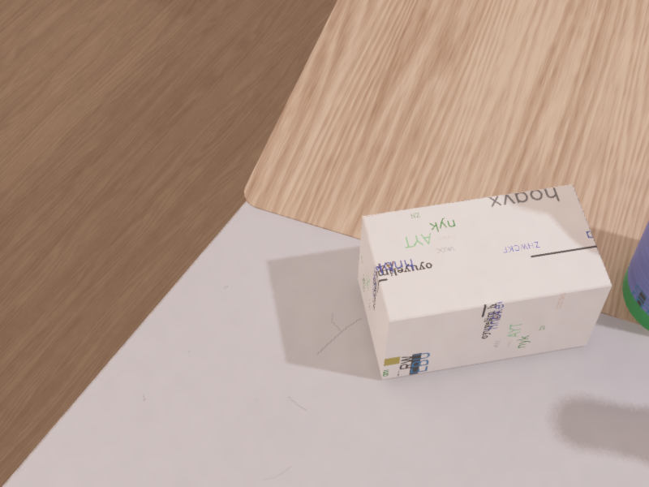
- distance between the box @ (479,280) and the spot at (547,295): 3.9 cm
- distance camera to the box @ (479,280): 64.6 cm
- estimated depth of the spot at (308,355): 70.2 cm
